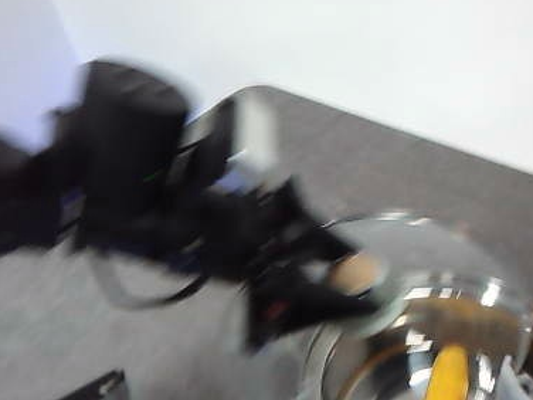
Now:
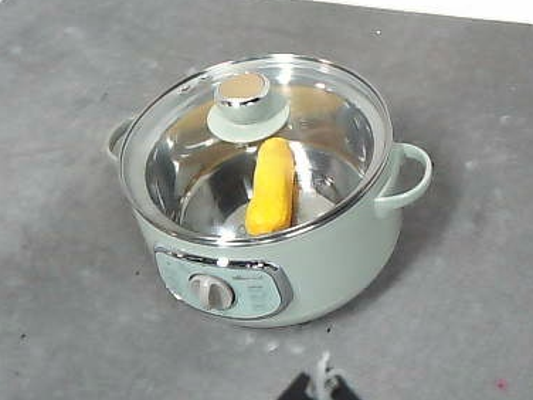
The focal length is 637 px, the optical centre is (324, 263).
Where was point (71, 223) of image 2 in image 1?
[236, 369]
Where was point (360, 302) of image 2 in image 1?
out of view
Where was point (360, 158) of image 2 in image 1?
out of view
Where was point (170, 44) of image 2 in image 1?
[361, 188]
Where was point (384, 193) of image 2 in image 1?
out of view
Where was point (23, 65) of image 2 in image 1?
hidden
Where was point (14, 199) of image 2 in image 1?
[190, 328]
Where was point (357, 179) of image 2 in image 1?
out of view
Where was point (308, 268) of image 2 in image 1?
out of view
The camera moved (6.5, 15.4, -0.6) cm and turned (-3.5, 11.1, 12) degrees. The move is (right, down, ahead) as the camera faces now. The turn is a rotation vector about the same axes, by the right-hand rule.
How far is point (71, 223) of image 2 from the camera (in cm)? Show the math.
In image 1: (236, 369)
Lens distortion: small
Corrected for the turn = (236, 369) rotated by (3.5, -11.1, -12) degrees = (129, 363)
Parallax in y = 363 − 223 = 140 px
Pixels from centre = 363 − 263 = 100 px
Depth = (focal length × move down − pixels from centre × move ahead) / parallax = (637 × 15.4 − 100 × (-0.6)) / 140 = (9809.8 − (-60)) / 140 = 9869.8 / 140 = 70.5 cm
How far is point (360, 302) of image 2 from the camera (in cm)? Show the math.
In image 1: out of view, so can't triangulate
Depth by eye ≈ 60.2 cm
